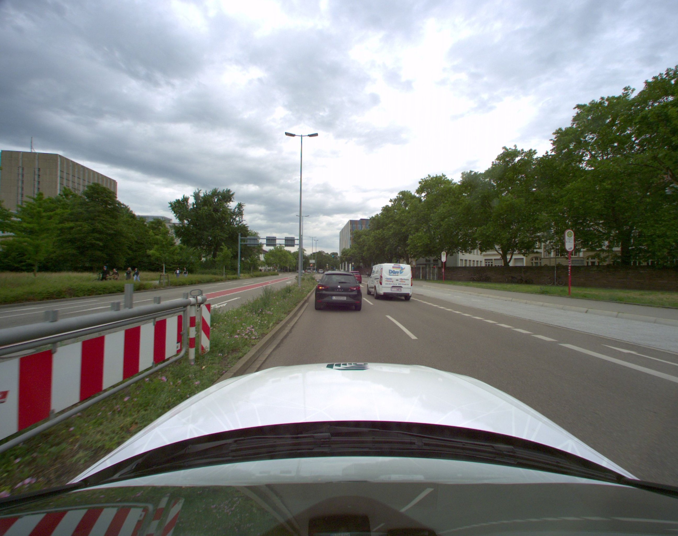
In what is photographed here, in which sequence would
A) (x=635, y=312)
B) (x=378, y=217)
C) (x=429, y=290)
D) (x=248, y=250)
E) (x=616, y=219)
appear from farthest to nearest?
(x=248, y=250), (x=378, y=217), (x=616, y=219), (x=429, y=290), (x=635, y=312)

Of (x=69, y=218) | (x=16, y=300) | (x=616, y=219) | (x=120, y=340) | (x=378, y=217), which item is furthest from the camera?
(x=378, y=217)

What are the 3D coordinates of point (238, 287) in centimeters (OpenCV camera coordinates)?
(-1007, 197, 2417)

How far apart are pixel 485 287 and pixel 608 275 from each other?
1650cm

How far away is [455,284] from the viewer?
2539cm

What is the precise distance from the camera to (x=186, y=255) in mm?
44131

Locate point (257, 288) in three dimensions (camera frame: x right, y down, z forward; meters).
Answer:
(-7.54, 1.91, 22.26)

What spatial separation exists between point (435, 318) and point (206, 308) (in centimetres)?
651

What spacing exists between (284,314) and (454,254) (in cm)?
5614

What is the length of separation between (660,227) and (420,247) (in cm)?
2297

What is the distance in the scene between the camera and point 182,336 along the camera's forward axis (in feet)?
11.5

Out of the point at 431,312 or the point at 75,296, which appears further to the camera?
the point at 75,296

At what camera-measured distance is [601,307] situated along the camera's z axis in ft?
31.6

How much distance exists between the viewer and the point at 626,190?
25665 mm

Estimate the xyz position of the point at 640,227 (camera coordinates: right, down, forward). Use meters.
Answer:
(25.26, -3.28, 21.56)

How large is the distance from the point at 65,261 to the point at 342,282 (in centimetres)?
4218

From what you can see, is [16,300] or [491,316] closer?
[491,316]

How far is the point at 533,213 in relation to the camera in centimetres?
2854

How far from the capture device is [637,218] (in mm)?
25672

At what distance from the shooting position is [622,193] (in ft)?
71.0

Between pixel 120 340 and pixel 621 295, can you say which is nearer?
pixel 120 340

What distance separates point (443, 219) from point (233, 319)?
127ft

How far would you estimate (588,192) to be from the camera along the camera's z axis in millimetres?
24150
